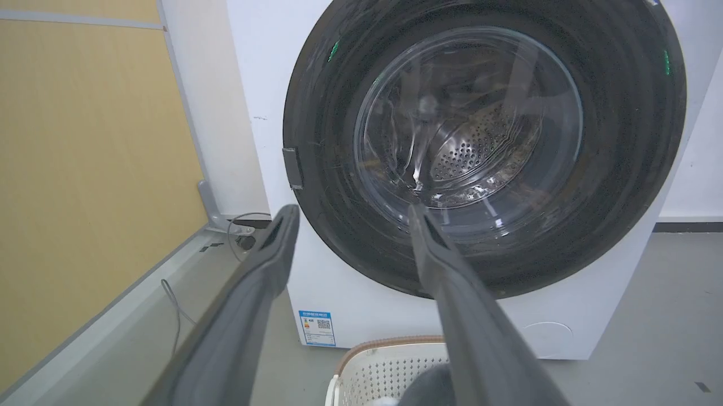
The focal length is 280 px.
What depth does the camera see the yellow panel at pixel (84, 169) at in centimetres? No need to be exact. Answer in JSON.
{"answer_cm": 67}
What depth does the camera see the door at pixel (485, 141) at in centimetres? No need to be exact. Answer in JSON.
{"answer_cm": 43}
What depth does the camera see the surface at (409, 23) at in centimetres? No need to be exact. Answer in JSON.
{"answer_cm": 32}
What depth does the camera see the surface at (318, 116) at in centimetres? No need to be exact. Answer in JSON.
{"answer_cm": 38}
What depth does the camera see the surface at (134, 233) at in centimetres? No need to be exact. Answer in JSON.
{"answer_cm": 82}
